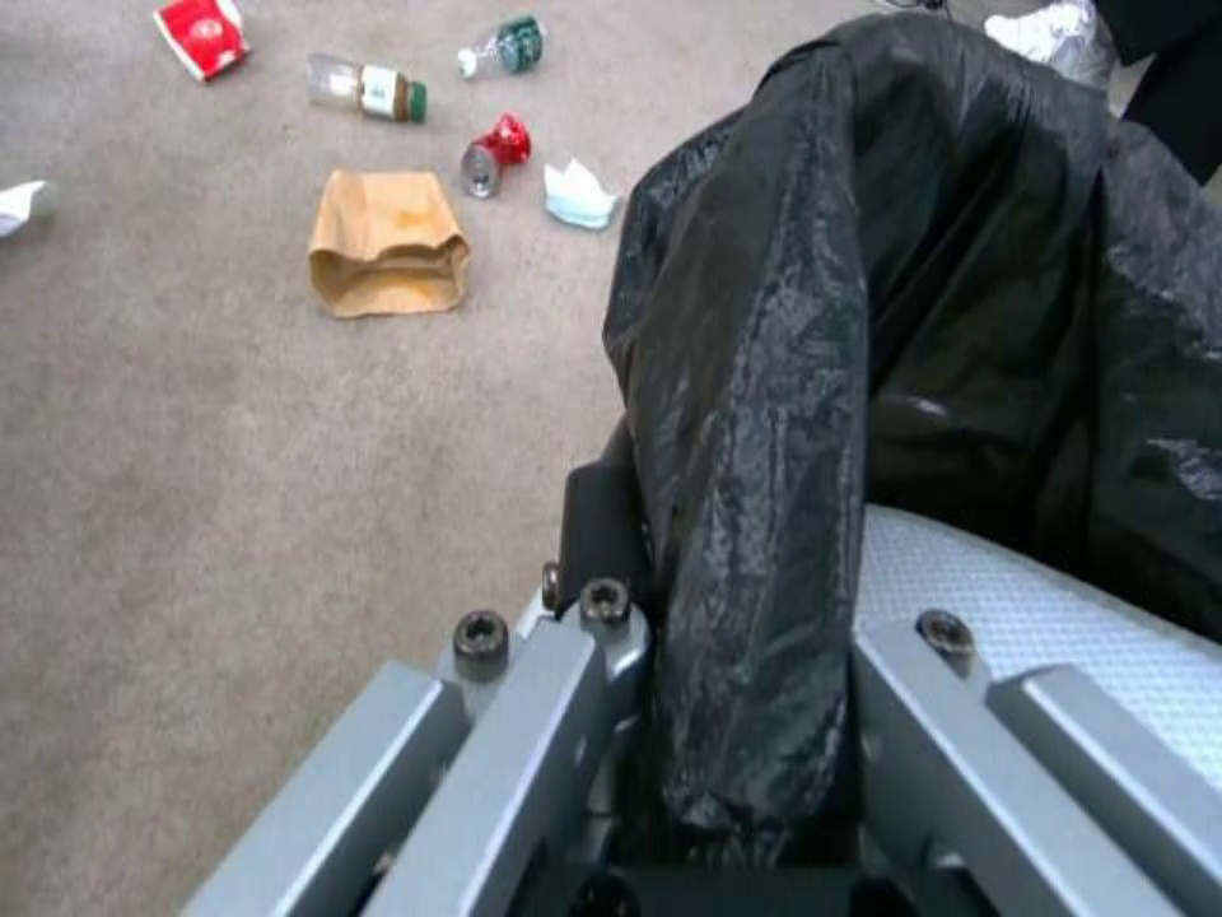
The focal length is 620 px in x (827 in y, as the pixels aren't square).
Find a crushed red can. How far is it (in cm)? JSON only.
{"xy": [503, 148], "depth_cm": 88.7}
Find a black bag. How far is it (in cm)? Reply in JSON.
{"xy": [927, 237], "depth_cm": 16.6}
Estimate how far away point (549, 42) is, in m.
1.190
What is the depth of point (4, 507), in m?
0.515
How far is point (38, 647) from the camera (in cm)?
46.5
